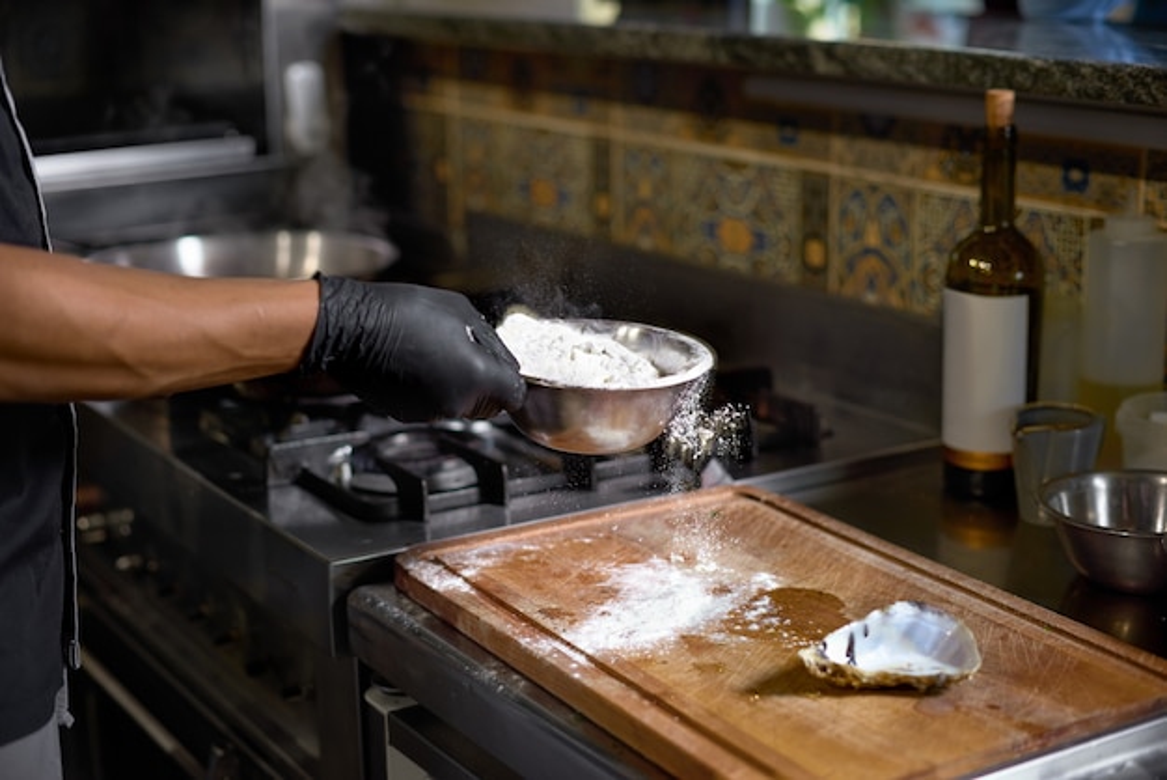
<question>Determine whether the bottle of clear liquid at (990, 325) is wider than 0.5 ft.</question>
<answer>no</answer>
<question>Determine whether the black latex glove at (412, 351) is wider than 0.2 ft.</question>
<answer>yes</answer>
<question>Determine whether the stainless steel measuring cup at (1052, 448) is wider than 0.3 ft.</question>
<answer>no</answer>
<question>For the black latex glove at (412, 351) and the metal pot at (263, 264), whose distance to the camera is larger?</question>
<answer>metal pot</answer>
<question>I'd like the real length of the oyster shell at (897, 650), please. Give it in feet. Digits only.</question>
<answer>0.3</answer>
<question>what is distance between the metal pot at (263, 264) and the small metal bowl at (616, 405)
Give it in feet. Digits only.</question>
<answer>3.3</answer>
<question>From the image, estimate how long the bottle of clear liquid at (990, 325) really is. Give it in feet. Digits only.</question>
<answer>0.9</answer>
